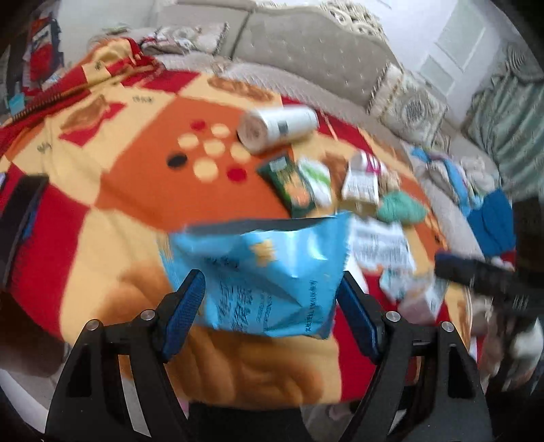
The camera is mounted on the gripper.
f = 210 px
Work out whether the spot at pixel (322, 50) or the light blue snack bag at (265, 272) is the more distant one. The spot at pixel (322, 50)
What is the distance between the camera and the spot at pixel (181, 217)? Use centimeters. Roughly 20.0 cm
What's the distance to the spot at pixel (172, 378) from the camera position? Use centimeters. Roughly 11.3 cm
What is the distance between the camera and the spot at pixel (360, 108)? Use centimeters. Roughly 129.3 cm
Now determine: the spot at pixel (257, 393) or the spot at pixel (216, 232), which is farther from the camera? The spot at pixel (257, 393)
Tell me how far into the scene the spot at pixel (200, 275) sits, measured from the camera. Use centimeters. Roughly 10.0 cm
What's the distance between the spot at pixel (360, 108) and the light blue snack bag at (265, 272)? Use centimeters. Roughly 163.0 cm
